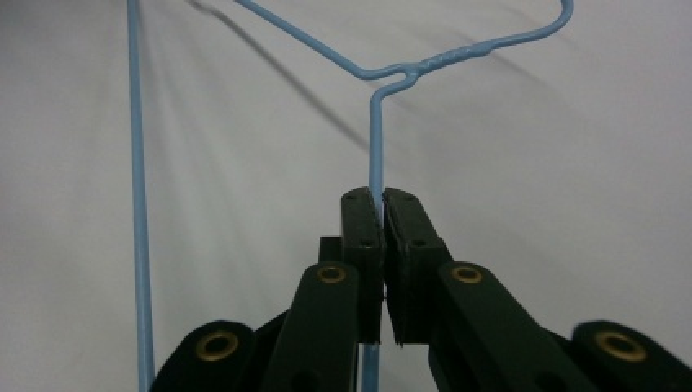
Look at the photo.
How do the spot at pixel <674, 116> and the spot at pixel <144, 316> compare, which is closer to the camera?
spot at pixel <144, 316>
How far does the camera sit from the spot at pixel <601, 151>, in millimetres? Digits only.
171
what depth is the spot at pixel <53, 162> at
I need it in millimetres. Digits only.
169
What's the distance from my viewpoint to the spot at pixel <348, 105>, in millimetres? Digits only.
182
